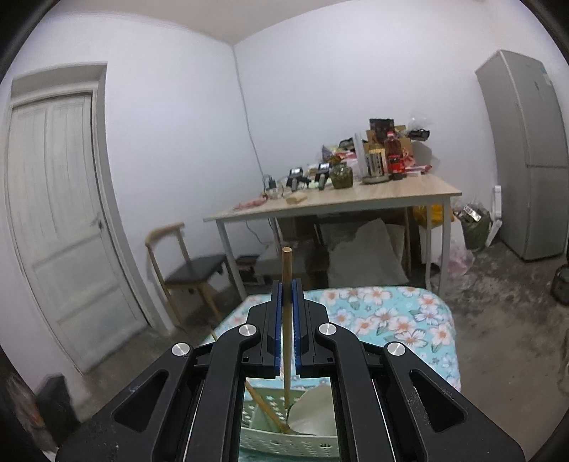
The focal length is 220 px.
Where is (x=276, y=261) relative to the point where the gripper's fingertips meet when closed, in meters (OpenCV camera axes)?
(-0.085, 0.122, 1.120)

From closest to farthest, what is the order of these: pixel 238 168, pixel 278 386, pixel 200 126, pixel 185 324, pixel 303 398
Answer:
pixel 303 398, pixel 278 386, pixel 185 324, pixel 200 126, pixel 238 168

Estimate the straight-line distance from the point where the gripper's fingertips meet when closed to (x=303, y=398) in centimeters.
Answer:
12.6

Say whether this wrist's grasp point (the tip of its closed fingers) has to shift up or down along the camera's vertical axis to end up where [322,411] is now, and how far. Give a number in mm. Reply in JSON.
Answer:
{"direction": "down", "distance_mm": 155}

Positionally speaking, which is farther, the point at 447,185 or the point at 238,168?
the point at 238,168

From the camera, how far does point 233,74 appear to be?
2.058 metres

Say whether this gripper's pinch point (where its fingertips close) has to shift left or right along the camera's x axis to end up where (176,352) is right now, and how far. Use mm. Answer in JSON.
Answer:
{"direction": "left", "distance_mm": 42}

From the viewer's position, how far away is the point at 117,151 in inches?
40.61

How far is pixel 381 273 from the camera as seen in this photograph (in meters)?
1.343

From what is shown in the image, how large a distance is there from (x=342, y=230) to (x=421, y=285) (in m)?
0.688

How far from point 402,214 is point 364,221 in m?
0.313

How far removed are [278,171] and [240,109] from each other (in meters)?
0.885

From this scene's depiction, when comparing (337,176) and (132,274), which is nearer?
(337,176)

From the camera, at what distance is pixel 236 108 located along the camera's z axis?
2130 mm

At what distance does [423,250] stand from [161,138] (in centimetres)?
213.8

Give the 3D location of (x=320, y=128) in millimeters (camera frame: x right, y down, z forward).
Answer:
(293, -1046, 1984)

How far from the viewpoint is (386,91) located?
61.71 inches

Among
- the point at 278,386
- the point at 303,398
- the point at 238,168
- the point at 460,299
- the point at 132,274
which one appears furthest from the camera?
the point at 238,168

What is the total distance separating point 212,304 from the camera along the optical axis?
1.201 metres

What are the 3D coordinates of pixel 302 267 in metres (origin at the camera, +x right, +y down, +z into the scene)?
(0.061, 0.189, 1.208)

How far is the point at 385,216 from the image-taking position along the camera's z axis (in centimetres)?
156.3

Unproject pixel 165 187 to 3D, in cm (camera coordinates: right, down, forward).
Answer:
(-92.8, -33.9, 139.7)

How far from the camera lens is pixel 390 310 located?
1.564 ft

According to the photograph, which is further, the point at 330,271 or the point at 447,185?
the point at 330,271

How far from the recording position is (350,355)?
0.064m

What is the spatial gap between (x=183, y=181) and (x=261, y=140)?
112.4cm

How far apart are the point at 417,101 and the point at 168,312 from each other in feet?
8.945
